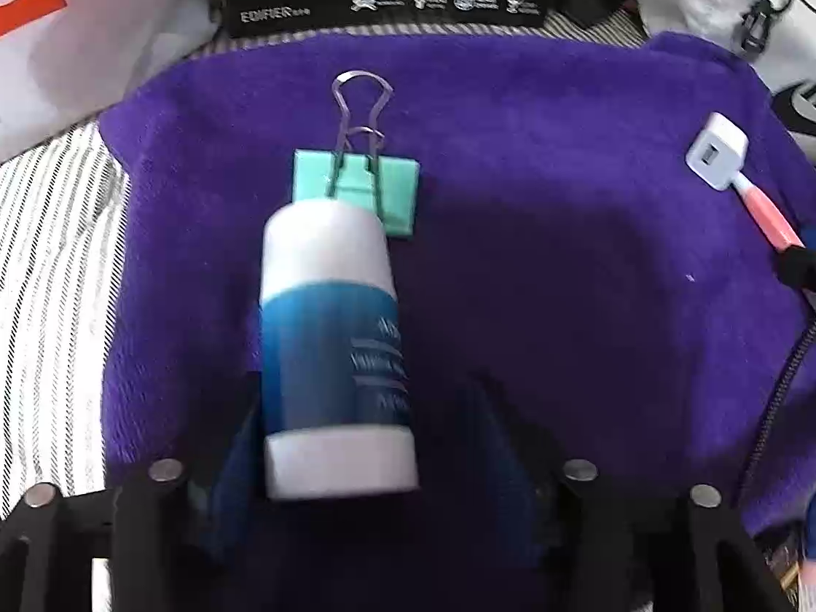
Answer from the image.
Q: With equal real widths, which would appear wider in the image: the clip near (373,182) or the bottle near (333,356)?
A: the bottle
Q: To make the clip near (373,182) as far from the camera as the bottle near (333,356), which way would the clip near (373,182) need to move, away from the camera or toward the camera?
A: toward the camera
